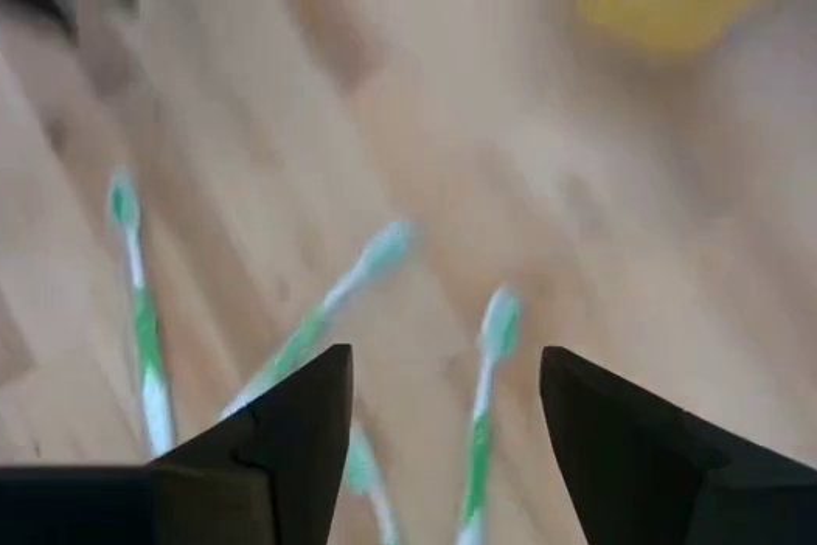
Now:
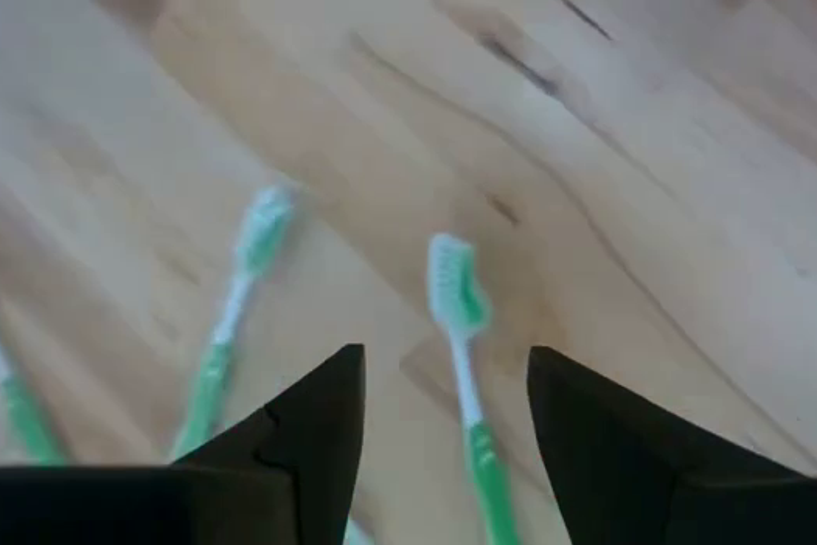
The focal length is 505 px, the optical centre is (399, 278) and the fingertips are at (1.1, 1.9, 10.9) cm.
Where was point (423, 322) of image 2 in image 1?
[464, 341]
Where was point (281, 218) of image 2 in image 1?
[397, 248]
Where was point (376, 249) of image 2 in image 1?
[452, 285]
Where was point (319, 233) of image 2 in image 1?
[415, 265]
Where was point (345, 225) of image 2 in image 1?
[437, 265]
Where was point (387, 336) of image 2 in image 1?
[438, 343]
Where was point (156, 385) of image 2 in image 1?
[257, 329]
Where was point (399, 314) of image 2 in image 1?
[450, 331]
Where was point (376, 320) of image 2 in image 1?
[432, 332]
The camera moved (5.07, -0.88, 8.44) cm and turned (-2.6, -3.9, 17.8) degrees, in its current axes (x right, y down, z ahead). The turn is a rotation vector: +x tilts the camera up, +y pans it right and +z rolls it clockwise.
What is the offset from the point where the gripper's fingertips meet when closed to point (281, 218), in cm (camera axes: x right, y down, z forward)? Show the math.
Match in image 1: (397, 248)
Lens distortion: small
With the camera's turn undone = (397, 248) rotated by (2.6, 3.9, -17.8) degrees = (418, 222)
Disparity in x = 418 - 281 = 137 px
Pixels from centre = 418 - 399 = 19 px
Depth = (focal length * move right - pixels from centre * move ahead) / disparity = (505 * 5.07 - 19 * 8.44) / 137 = (2560.35 - 160.36) / 137 = 2399.99 / 137 = 17.5 cm
Right of the camera = (x - centre x) * depth / focal length = (281 - 399) * 17.5 / 505 = -4.1 cm
Down from the camera = (y - centre y) * depth / focal length = (218 - 278) * 17.5 / 505 = -2.1 cm
Offset = (right, down, depth) - fingertips = (-4.1, -2.1, 17.5) - (1.1, 1.9, 10.9) = (-5.2, -4.0, 6.6) cm
Would the fingertips close on that exact spot? no
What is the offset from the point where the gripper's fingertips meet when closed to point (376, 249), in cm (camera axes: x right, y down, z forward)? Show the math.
Match in image 1: (452, 285)
Lens distortion: small
With the camera's turn undone = (452, 285) rotated by (2.6, 3.9, -17.8) degrees = (483, 240)
Disparity in x = 483 - 376 = 107 px
Pixels from centre = 483 - 399 = 84 px
Depth = (focal length * move right - pixels from centre * move ahead) / disparity = (505 * 5.07 - 84 * 8.44) / 107 = (2560.35 - 708.96) / 107 = 1851.39 / 107 = 17.3 cm
Right of the camera = (x - centre x) * depth / focal length = (376 - 399) * 17.3 / 505 = -0.8 cm
Down from the camera = (y - centre y) * depth / focal length = (249 - 278) * 17.3 / 505 = -1.0 cm
Offset = (right, down, depth) - fingertips = (-0.8, -1.0, 17.3) - (1.1, 1.9, 10.9) = (-1.9, -2.9, 6.4) cm
Would the fingertips close on that exact spot? no
